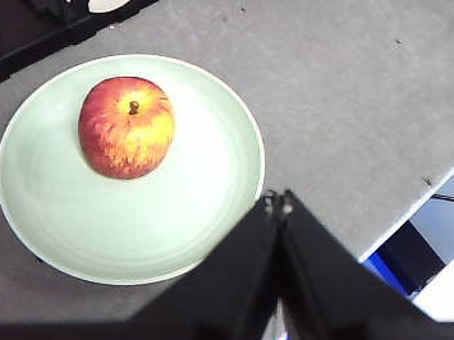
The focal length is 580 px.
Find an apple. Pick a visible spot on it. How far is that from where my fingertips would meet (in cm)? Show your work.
Where the fingertips would meet: at (277, 209), depth ≈ 13.3 cm
Apple: at (124, 120), depth ≈ 42.7 cm
Forward = object depth - fingertip depth = 42.7 - 13.3 = 29.4 cm
Right of the fingertips ≈ -11.2 cm
Down from the fingertips ≈ -0.6 cm
Distance = √(forward² + right² + down²) = √(29.4² + (-11.2)² + (-0.6)²) = 31.5 cm
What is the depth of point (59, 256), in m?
0.408
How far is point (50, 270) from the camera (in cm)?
41.7
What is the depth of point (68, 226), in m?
0.429
